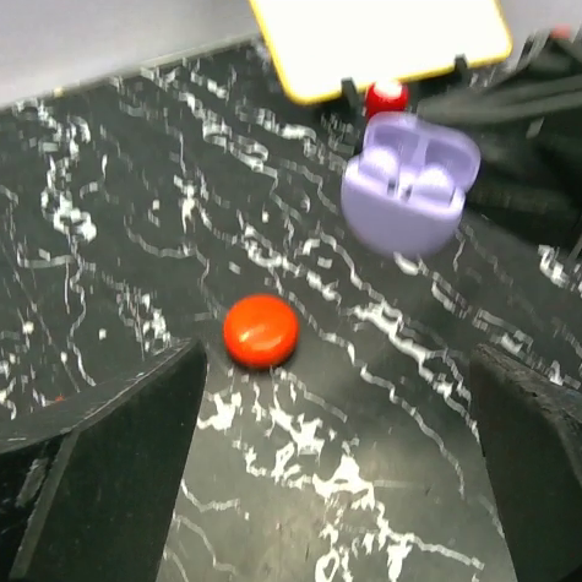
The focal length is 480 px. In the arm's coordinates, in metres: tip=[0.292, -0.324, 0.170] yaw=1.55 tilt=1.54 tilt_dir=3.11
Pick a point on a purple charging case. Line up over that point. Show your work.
Purple charging case: pixel (404, 188)
Going straight down, the gripper lands at: (304, 499)
Gap right in the image ≈ 0.025 m
Gap up in the image ≈ 0.069 m
Image right, in the arm's axes = (cos(yaw), sin(yaw)) = (cos(1.55), sin(1.55)) = (0.021, 1.000)
Image up, in the arm's axes = (-sin(yaw), cos(yaw)) = (-1.000, 0.021)
Move = gap right × image right + gap up × image up = 0.025 × (0.021, 1.000) + 0.069 × (-1.000, 0.021) = (-0.068, 0.026) m
New position = tip + move = (0.292, -0.324) + (-0.068, 0.026) = (0.224, -0.298) m
Distance to move = √((-0.068)² + 0.026²) = 0.073 m
Lined up before moving (within 0.02 m)? 0.073 ≥ 0.02, so no
